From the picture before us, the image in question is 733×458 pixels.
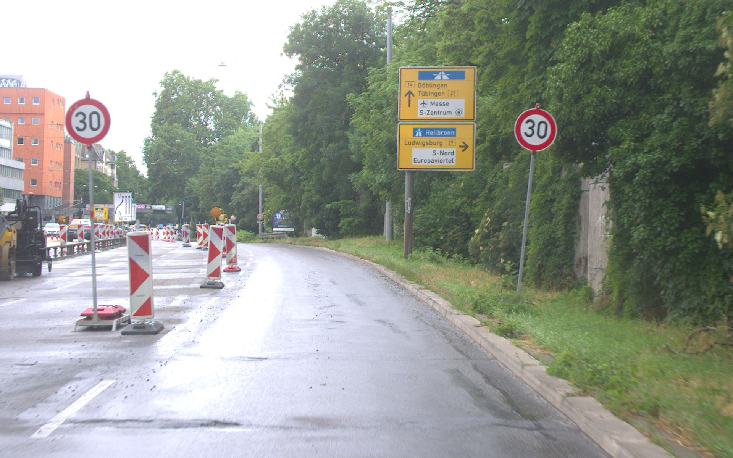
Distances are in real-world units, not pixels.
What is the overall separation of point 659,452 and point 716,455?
13.0 inches

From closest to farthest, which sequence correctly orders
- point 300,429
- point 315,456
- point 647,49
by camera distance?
point 315,456 → point 300,429 → point 647,49

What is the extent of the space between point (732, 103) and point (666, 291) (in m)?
5.01

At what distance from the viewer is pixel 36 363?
42.8 ft

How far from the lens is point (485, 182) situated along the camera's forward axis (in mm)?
44411

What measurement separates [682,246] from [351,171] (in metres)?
55.6

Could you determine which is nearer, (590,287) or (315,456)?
(315,456)

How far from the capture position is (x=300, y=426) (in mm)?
9331

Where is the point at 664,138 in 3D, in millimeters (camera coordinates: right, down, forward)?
(3905, -1109, 16973)

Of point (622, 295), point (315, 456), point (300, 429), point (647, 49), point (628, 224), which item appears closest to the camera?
point (315, 456)

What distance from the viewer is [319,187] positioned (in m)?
78.2

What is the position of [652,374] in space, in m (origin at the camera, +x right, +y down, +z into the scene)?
(2.52, 1.31, 11.44)

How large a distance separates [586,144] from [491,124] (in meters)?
27.0

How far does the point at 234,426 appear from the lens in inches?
365

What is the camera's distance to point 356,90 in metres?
69.1

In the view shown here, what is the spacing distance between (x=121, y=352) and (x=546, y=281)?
594 inches

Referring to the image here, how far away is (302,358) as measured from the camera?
13395 millimetres

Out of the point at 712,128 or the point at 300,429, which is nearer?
the point at 300,429

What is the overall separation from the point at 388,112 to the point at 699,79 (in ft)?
130

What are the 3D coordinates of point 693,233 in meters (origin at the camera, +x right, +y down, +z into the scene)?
(4.34, 0.11, 17.27)

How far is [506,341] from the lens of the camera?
567 inches

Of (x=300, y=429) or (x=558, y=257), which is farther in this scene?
(x=558, y=257)

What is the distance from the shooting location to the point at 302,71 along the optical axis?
6972cm
